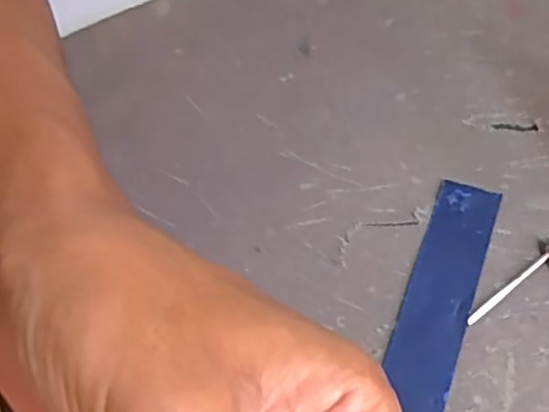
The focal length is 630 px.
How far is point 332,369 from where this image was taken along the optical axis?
0.146 m

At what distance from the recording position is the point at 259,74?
24.9 cm

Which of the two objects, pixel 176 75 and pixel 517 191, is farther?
pixel 176 75

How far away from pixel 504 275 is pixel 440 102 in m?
0.073

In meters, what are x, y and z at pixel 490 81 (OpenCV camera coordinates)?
(0.083, -0.048, 0.239)

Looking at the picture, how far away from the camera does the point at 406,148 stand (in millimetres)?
227

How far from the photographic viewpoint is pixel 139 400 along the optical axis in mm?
117

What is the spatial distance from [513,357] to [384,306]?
1.65 inches

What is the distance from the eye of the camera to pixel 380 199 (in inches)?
8.62

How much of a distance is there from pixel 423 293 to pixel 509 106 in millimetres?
83

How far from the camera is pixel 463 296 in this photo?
0.199 m

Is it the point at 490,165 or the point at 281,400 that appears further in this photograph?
the point at 490,165

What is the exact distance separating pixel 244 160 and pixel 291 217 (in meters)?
0.029

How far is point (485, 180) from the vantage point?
0.717 feet

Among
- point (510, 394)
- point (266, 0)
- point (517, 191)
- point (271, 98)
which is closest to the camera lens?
point (510, 394)

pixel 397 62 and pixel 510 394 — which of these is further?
pixel 397 62

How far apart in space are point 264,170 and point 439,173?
0.206 feet

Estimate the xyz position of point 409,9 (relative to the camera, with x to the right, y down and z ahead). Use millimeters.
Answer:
(56, -82, 259)

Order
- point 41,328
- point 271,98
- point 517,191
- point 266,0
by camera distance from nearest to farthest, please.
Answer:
point 41,328, point 517,191, point 271,98, point 266,0

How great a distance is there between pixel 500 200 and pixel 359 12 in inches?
4.00

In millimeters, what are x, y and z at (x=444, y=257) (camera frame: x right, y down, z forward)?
(56, 17, 206)

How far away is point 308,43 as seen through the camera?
25.6cm

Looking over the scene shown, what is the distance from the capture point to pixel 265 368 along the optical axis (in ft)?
0.458
